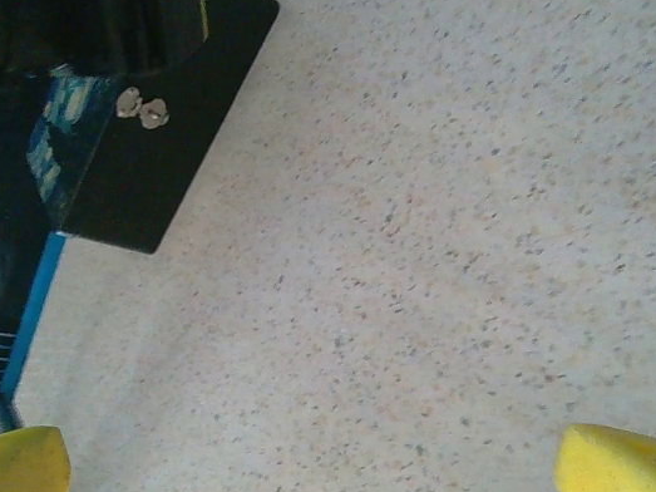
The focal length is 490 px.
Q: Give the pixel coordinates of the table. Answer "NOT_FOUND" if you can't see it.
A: (425, 275)
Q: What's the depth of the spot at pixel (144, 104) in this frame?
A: 14.1 in
